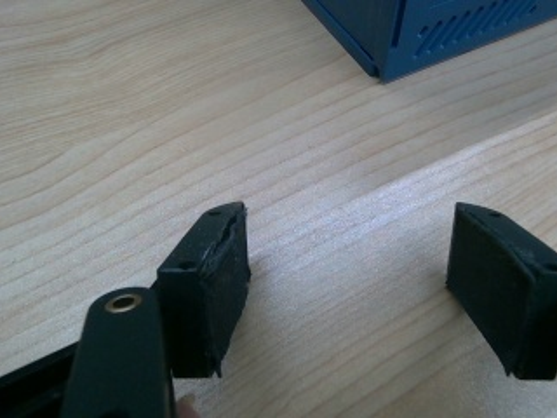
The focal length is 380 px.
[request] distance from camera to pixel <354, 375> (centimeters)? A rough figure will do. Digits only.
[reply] 9
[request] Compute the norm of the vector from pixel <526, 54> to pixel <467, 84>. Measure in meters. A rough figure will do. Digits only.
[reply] 0.03
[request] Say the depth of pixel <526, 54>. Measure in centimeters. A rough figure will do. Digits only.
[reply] 15
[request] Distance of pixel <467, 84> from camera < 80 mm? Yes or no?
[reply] No.
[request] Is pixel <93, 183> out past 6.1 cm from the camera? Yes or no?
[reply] Yes.
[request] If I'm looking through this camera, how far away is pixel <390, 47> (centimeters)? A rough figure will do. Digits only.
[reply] 13
